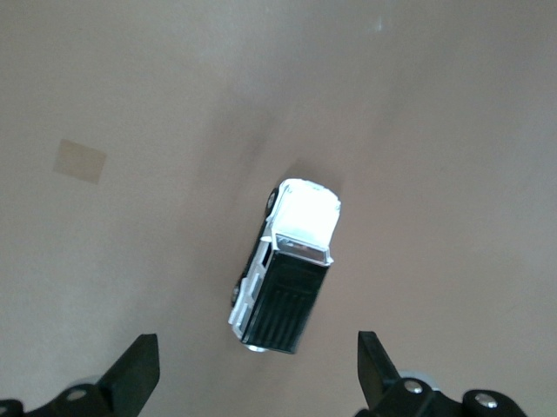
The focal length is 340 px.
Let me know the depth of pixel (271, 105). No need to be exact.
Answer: It's roughly 25cm from the lens.
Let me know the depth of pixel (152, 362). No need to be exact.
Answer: It's roughly 15cm from the lens.
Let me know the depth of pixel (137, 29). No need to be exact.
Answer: It's roughly 22cm from the lens.
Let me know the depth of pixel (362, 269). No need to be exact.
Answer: It's roughly 30cm from the lens.
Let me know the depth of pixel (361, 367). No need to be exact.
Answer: It's roughly 14cm from the lens.
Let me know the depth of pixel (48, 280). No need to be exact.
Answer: It's roughly 24cm from the lens.
